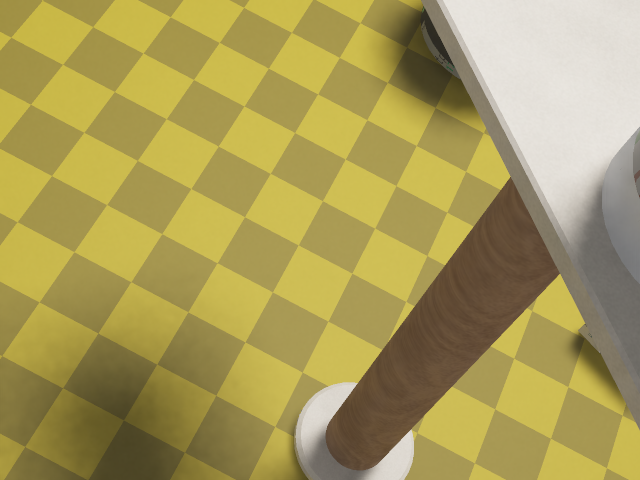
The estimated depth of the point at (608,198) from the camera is twenty-four centimetres.
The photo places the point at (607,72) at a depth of twenty-seven centimetres.
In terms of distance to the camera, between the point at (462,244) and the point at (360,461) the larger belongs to the point at (360,461).
